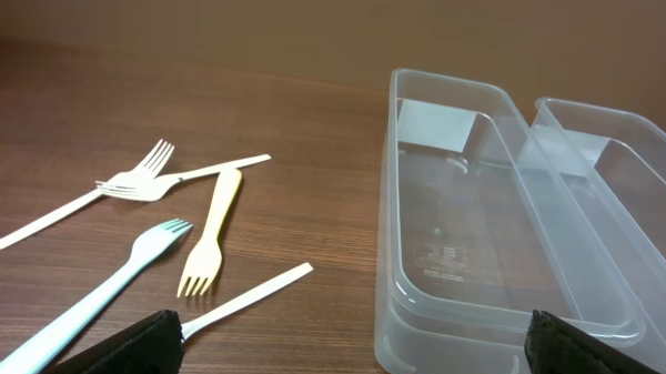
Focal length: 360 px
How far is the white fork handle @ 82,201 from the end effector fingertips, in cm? The fingertips are 32.7 cm from the white fork handle @ 82,201.
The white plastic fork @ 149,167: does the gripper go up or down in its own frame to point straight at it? For pointing at the white plastic fork @ 149,167, the required vertical shift in the tool frame is down.
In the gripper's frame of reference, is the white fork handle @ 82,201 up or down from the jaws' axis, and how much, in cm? The up/down move of the end effector in its own frame that lines it up with the white fork handle @ 82,201 is 6.7 cm down.
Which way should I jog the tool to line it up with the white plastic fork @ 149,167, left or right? Should be left.
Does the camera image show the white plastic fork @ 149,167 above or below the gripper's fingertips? In the camera image, the white plastic fork @ 149,167 is above the gripper's fingertips.
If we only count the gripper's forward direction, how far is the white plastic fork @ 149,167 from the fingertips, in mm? That'd be 264 mm.
